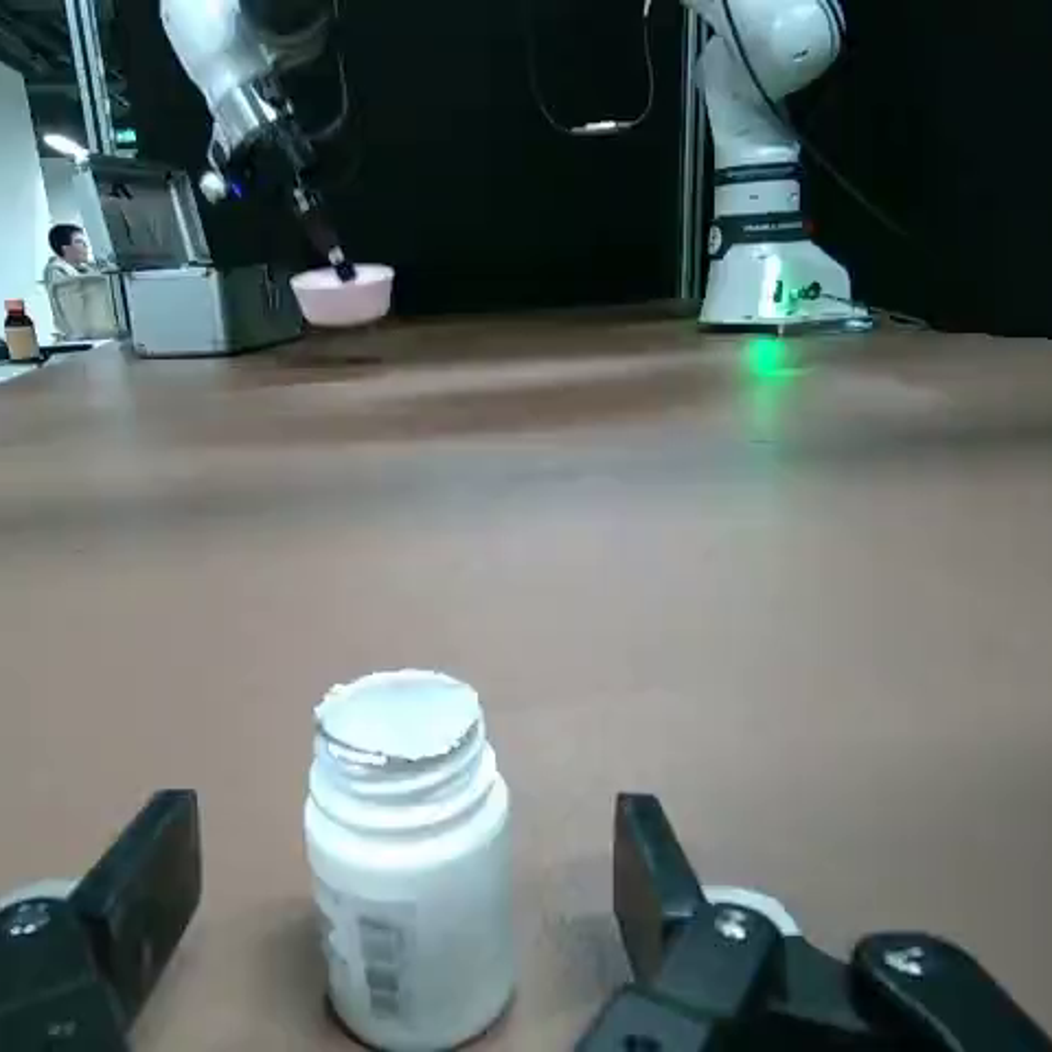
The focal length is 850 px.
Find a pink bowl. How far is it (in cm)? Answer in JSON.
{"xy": [327, 301], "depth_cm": 90.1}
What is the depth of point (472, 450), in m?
0.550
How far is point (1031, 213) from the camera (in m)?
0.917
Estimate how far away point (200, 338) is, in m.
1.201
